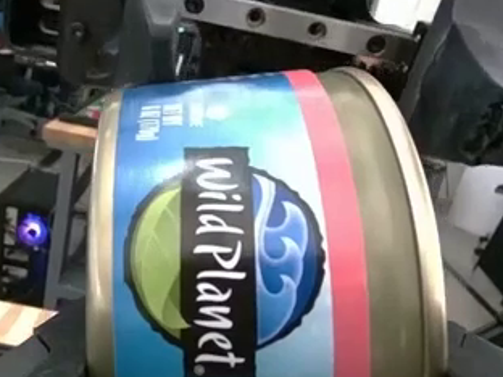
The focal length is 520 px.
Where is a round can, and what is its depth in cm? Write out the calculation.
Pixel: (266, 353)
Edges: (89, 278), (442, 278)
Apparent size = 442 - 89 = 353 px
Physical size ≈ 4.9 cm
Distance = focal length * physical size / apparent size = 520 * 4.9 / 353 = 7.2 cm
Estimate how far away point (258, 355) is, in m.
0.072
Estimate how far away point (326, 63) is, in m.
0.181
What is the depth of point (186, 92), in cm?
9.1
